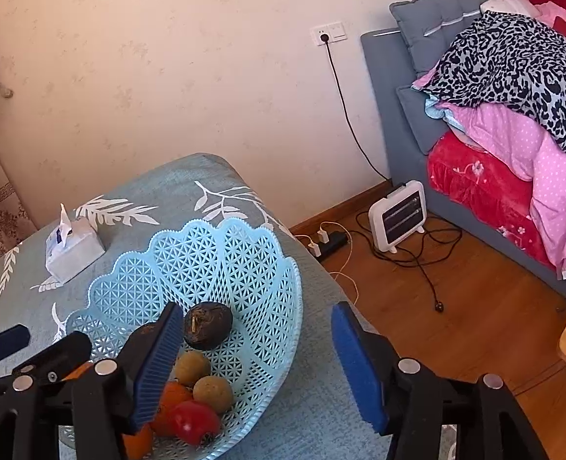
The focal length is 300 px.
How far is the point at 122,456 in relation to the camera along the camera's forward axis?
42mm

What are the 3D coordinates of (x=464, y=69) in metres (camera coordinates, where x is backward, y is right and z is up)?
(-0.991, 0.797, 0.681)

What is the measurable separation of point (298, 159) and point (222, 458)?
1.335 metres

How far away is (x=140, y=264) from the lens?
264 mm

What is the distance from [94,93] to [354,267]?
51.37 inches

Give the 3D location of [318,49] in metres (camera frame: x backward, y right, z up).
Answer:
(-1.193, 0.176, 0.815)

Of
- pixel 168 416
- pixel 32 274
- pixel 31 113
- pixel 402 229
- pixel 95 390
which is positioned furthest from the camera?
pixel 402 229

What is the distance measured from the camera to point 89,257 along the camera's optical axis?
1.259 ft

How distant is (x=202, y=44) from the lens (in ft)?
3.320

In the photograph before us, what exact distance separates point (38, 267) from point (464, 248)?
1.463 m

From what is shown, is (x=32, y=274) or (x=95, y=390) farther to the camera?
(x=32, y=274)

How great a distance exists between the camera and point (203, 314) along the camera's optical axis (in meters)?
0.211

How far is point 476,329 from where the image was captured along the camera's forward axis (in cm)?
86.0

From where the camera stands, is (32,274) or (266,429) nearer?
(266,429)

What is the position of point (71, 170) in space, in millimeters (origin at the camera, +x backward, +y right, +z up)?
(-1001, -861, 248)

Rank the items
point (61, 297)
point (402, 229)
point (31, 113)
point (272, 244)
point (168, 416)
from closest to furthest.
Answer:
point (168, 416) → point (272, 244) → point (61, 297) → point (31, 113) → point (402, 229)

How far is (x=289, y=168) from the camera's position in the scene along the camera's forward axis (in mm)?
1387

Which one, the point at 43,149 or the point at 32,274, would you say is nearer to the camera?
the point at 32,274

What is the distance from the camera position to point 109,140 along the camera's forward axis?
3.360 ft

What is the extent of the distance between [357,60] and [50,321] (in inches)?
59.97

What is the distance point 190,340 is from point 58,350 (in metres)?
0.104

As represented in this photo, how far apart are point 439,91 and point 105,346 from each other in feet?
4.501

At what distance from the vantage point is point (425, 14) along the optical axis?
3.365 feet
